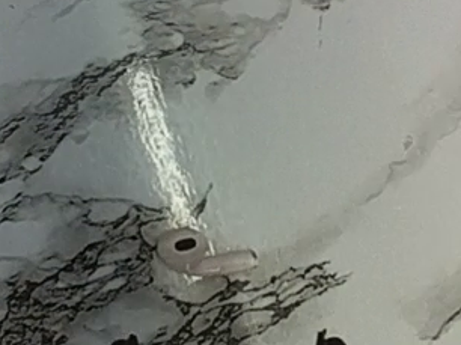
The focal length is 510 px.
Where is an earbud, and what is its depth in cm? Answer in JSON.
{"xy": [186, 250], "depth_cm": 16.3}
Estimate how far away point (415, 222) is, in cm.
17.7
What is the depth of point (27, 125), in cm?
16.4
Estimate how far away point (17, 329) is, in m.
0.148
